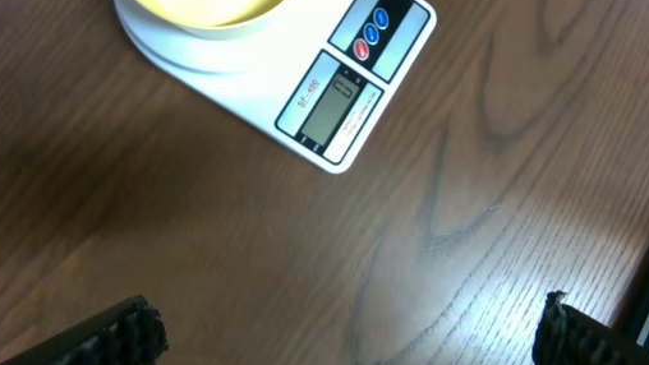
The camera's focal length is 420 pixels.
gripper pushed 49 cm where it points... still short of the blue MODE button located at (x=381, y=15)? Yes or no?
No.
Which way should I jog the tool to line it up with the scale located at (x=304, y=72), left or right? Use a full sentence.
Relative to my fingers, the scale is on my left.
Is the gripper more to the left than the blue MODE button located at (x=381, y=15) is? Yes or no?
Yes.
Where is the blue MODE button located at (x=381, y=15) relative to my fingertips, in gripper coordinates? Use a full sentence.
The hand-frame displacement from the fingertips to the blue MODE button located at (x=381, y=15) is 2.3 cm to the right, 4.6 cm up and 26.2 cm forward.
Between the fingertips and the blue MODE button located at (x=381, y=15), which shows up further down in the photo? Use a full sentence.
The fingertips are further down in the photo.
